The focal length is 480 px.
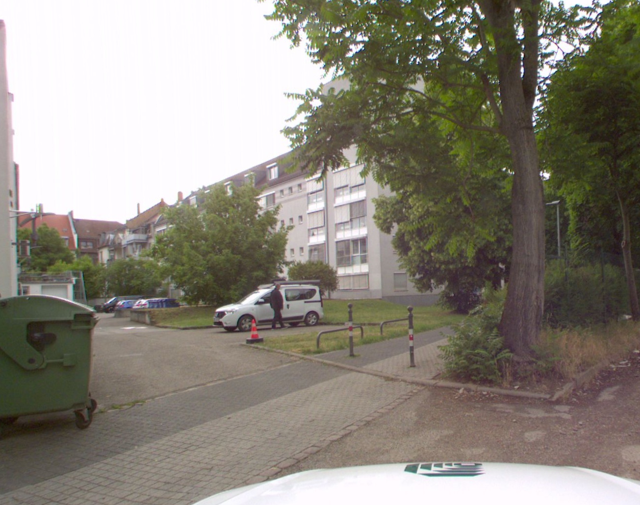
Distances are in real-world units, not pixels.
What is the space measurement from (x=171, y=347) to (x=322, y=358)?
5.77 m

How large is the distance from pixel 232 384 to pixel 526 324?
4619 mm

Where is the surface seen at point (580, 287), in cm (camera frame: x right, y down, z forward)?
(557, 71, 920)

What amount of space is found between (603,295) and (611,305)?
115 cm

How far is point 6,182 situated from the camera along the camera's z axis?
15253 millimetres

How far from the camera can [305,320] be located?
67.4 ft

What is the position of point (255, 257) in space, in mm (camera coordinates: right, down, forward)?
(-3503, 363, 30631)

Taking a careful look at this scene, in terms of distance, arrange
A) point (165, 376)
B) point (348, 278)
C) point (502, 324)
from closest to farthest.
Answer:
point (502, 324), point (165, 376), point (348, 278)

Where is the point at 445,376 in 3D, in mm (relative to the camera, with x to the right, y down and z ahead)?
(1879, 1819, 6776)

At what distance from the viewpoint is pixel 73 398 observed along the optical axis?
5.82m

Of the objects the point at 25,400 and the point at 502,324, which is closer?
the point at 25,400

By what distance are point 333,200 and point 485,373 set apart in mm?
38325

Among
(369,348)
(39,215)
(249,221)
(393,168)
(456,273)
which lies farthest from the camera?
(249,221)

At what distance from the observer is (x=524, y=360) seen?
6089mm

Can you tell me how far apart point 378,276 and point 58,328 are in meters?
33.8

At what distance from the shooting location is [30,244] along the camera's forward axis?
18.1m

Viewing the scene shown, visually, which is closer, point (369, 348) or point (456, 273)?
point (369, 348)

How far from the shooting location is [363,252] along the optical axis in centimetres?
4223

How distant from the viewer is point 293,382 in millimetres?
7550

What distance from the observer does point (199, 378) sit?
871 cm

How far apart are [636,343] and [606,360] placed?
7.82 feet

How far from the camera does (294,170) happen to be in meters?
9.10
